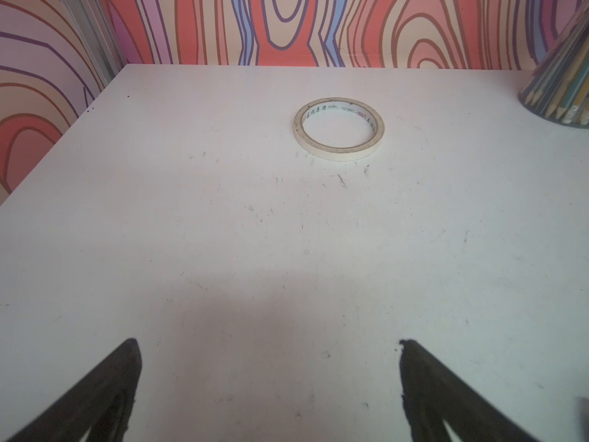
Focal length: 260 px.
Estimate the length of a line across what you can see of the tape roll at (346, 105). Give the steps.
Real size ≈ 9.0 cm
Edges: (294, 129), (384, 129)
Size in pixels = 384 - 294 = 90 px
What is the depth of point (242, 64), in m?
0.389
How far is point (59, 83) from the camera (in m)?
0.332
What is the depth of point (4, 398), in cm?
14.6
